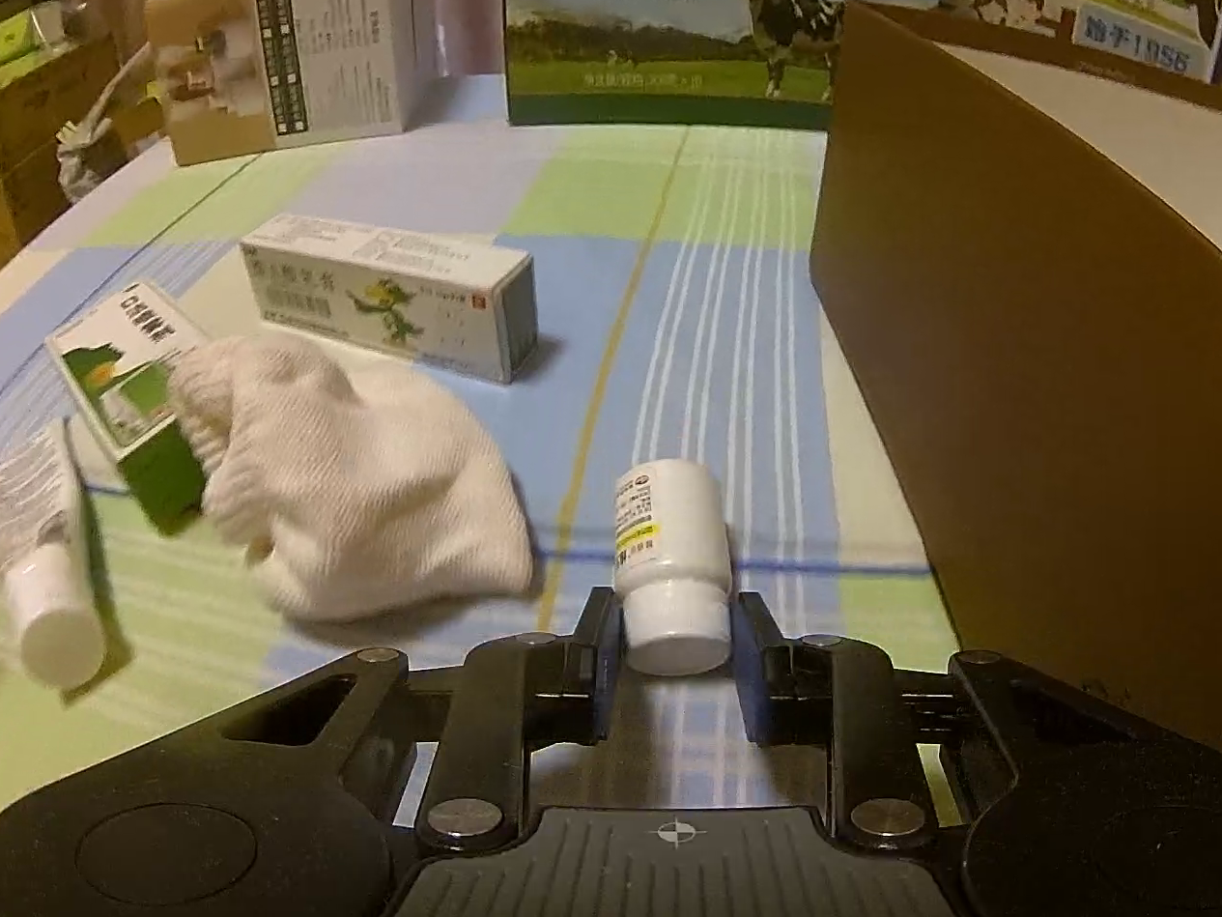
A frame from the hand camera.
If a crop box centered on the white tube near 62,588 were slid until it was centered on the white bottle near 668,524, would it slide left or right?
=> right
Suppose a camera move to centre the white tube is too large. Which side of centre will the white tube end up on, left or right?
=> right
Which image direction, left or right, takes a centred tool away from the brown box near 1157,501?
=> left
